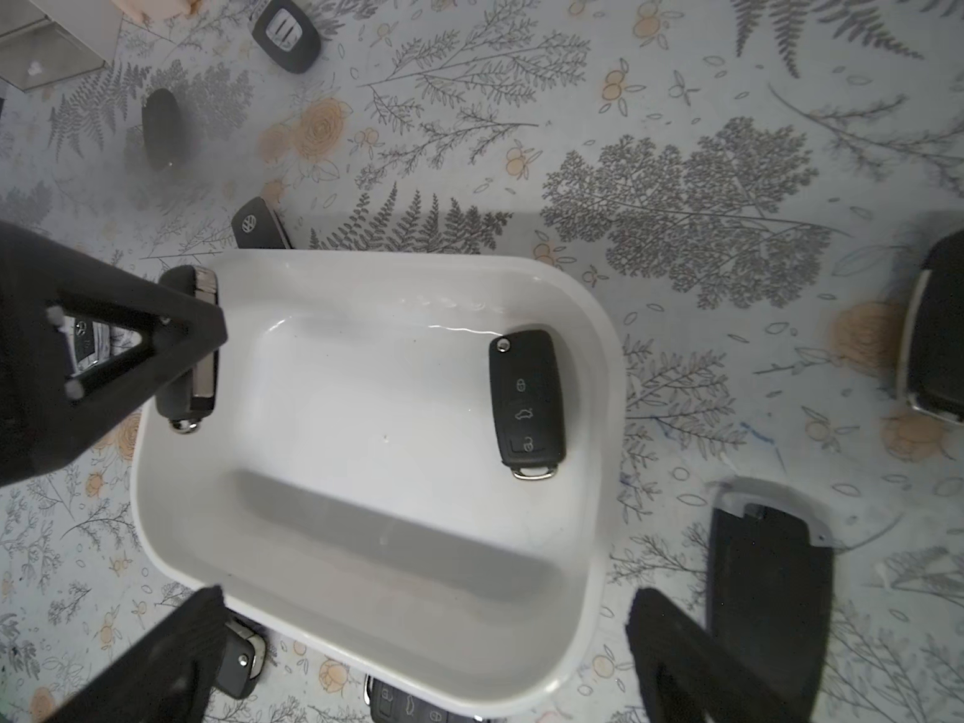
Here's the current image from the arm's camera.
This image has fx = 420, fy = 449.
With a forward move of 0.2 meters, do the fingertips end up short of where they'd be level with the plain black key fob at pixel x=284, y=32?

yes

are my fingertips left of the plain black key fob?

no

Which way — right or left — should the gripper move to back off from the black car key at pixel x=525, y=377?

left

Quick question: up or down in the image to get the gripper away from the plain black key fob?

down

